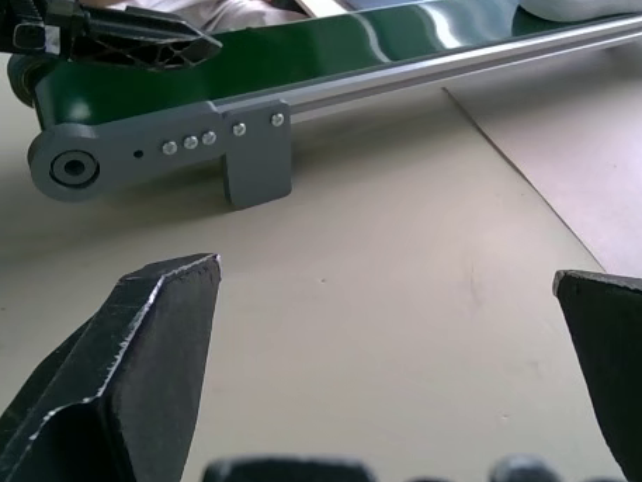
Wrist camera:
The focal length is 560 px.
Query: Along the camera's viewing axis, how much farther is pixel (482, 249) than pixel (99, 323)? Roughly is fine. Use a full sentence.
Result: The front-to-back separation from pixel (99, 323) back to pixel (482, 249) is 263 mm.
Query: I want to know how far pixel (469, 59) is from the camera. Roughly is fine. Tell me briefly.
Result: The z-distance from the camera to pixel (469, 59) is 366 mm.
Query: Depth of pixel (576, 253) from the viewer? Roughly is fine. Tell me briefly.
Result: The camera depth at pixel (576, 253) is 332 mm.
Query: Is pixel (517, 391) further away from the camera than pixel (322, 267)?
Result: no
Query: Looking at this photo, what's the depth of pixel (170, 145)? Roughly is fine. Tell me briefly.
Result: The depth of pixel (170, 145) is 287 mm.
Query: Not the pixel distance, the real one: how far is pixel (170, 145) from pixel (482, 249)? Roughly is fine. Tell me briefly.
Result: The distance of pixel (170, 145) from pixel (482, 249) is about 188 mm.
